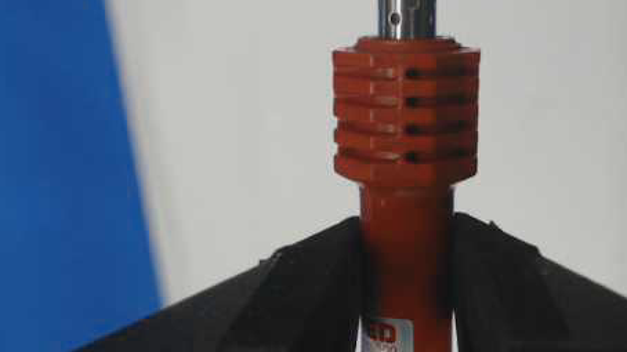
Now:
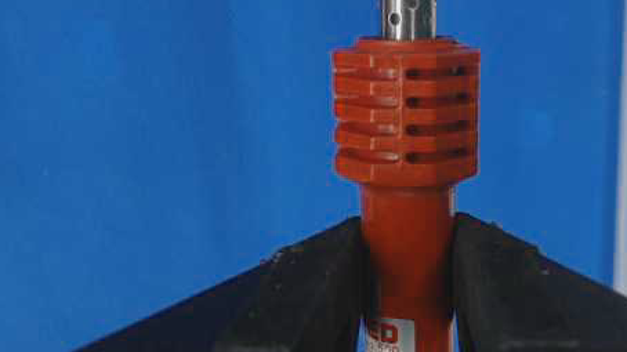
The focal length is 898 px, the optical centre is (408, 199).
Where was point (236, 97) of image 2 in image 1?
out of view
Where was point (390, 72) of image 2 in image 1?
moved
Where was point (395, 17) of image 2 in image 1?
moved
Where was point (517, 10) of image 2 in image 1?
out of view
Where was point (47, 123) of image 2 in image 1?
out of view
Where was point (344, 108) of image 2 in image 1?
moved
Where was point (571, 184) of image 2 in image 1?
out of view
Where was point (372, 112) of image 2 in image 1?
moved
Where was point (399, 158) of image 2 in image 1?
moved
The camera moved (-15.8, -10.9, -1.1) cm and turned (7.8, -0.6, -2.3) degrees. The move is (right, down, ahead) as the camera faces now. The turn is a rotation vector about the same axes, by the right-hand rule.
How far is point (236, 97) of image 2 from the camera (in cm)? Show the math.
Match in image 1: out of view, so can't triangulate
Estimated depth: about 27.3 cm
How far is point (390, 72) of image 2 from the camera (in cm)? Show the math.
Match in image 1: it moved, so can't triangulate
Estimated depth: about 14.3 cm
